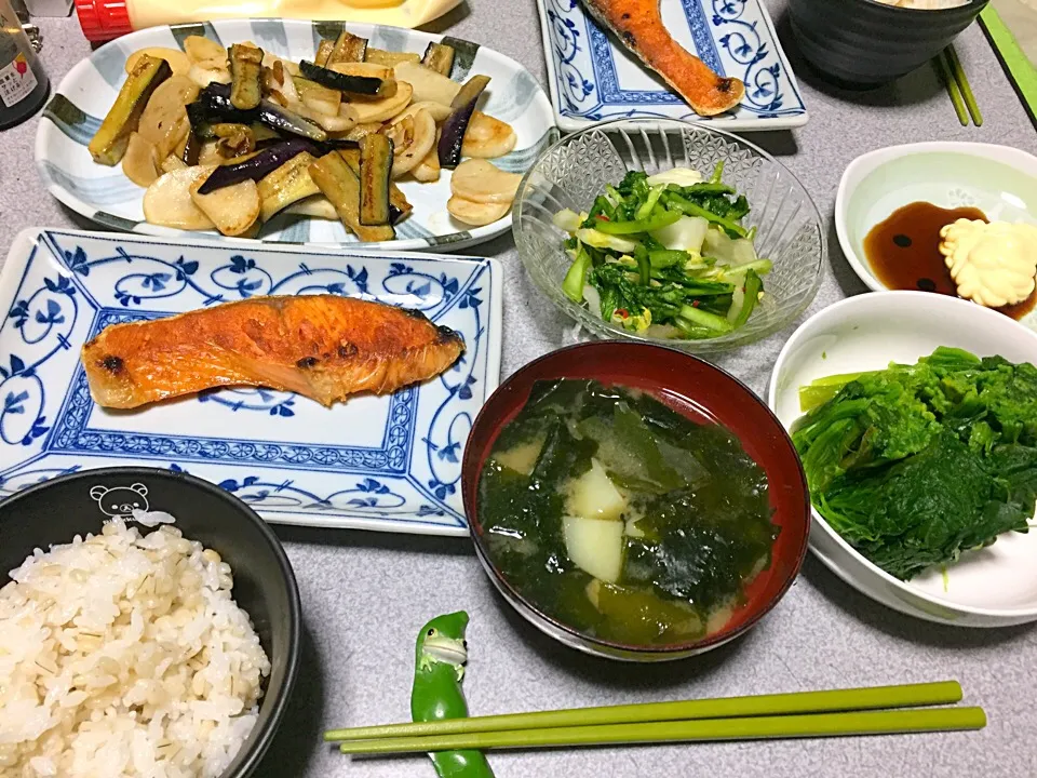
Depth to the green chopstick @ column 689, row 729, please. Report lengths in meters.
0.340
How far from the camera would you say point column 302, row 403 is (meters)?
0.427
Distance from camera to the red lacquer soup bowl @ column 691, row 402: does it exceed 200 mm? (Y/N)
Y
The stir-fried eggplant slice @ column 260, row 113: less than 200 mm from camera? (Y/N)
N
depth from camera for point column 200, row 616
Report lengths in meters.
0.328
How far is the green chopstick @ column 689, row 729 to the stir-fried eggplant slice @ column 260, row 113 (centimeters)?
33.7
